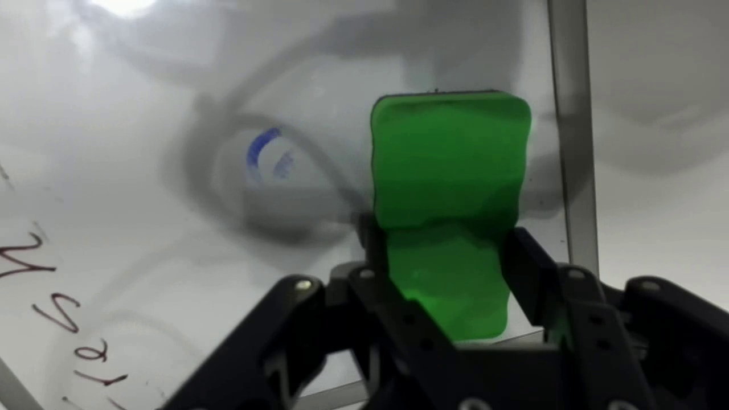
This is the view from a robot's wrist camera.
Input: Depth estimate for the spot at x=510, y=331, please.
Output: 0.207 m.
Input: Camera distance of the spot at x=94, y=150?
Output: 0.156 m.
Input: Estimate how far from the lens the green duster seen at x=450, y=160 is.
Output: 0.154 m.
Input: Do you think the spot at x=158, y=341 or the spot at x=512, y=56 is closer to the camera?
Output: The spot at x=512, y=56.
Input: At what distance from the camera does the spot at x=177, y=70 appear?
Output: 0.147 m.
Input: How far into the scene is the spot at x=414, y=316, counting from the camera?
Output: 0.098 m.
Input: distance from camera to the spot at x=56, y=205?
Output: 0.162 m.
